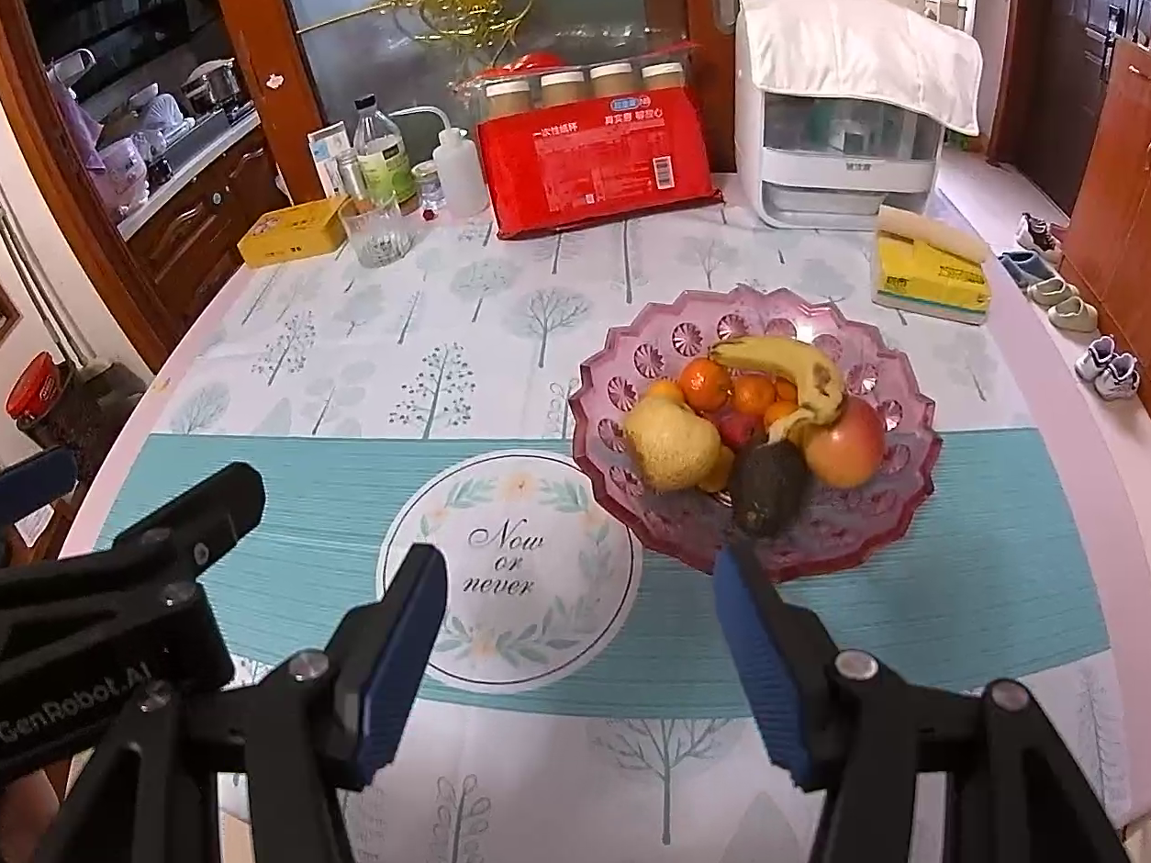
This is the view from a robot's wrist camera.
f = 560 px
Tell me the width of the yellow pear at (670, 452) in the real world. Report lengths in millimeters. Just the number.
57

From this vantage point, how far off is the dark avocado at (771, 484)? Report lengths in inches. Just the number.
14.2

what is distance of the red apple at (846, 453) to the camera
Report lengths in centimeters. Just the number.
35.1

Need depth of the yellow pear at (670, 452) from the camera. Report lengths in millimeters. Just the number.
364

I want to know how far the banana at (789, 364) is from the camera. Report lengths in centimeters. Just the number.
38.6

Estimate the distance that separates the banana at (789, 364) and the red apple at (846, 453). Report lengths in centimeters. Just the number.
7.7

